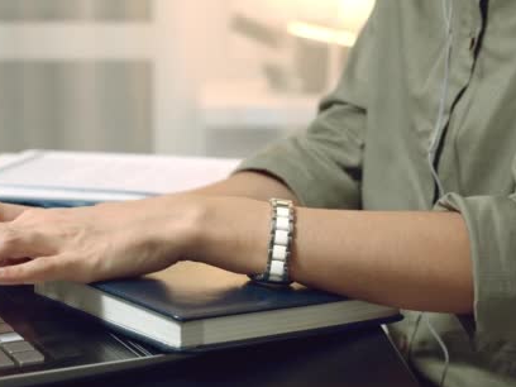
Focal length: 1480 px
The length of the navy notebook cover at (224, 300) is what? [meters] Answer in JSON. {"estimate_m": 0.213}
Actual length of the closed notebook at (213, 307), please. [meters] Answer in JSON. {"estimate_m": 0.210}
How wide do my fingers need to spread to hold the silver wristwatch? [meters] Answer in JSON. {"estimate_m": 0.014}
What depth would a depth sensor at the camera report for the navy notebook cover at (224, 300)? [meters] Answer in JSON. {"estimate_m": 0.845}
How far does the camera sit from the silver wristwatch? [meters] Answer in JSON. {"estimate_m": 0.906}
